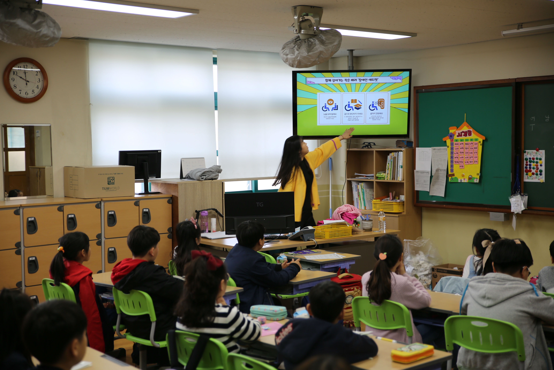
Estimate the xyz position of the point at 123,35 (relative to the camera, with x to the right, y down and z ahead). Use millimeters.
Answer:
(-1634, -1594, 5484)

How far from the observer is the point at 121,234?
208 inches

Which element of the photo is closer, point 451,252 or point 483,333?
point 483,333

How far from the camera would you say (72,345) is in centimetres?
158

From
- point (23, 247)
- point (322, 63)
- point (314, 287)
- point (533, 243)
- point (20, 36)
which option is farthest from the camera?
point (322, 63)

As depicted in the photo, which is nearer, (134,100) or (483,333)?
(483,333)

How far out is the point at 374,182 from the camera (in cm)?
676

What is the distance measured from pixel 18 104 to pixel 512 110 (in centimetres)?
523

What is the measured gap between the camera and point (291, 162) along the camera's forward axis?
16.5 feet

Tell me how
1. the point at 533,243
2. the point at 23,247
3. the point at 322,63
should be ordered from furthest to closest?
1. the point at 322,63
2. the point at 533,243
3. the point at 23,247

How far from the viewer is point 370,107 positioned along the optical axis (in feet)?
21.3

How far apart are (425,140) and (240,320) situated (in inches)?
188

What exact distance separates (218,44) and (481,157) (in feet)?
11.1

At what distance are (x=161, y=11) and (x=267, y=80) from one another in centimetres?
272

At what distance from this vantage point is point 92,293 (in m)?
3.30

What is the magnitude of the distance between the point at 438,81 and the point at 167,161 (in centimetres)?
352

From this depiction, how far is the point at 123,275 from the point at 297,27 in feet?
8.39

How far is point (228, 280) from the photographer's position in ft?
10.7

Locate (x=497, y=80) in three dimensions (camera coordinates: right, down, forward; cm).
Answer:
(248, -118, 579)

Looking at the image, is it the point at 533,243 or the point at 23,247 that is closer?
the point at 23,247

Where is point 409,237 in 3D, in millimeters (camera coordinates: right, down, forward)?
(1706, 679, 6645)

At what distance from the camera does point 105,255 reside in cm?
520

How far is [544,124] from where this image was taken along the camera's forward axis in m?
5.40
